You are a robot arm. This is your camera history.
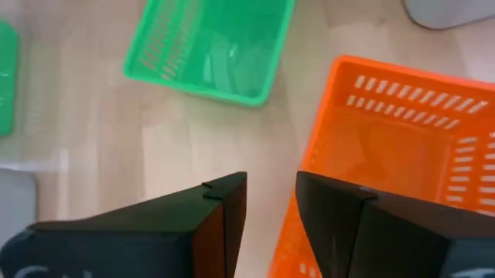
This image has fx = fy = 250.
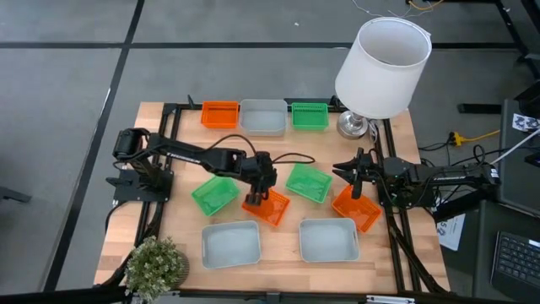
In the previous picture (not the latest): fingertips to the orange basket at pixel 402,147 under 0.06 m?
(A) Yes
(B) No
B
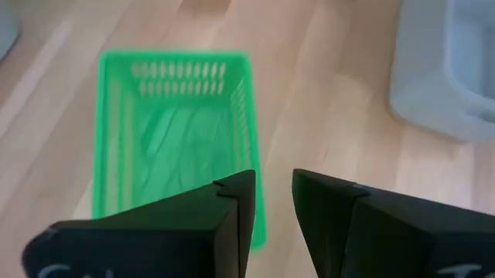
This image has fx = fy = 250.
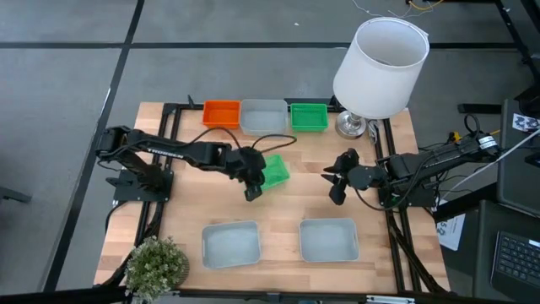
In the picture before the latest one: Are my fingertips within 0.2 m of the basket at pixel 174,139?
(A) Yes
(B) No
A
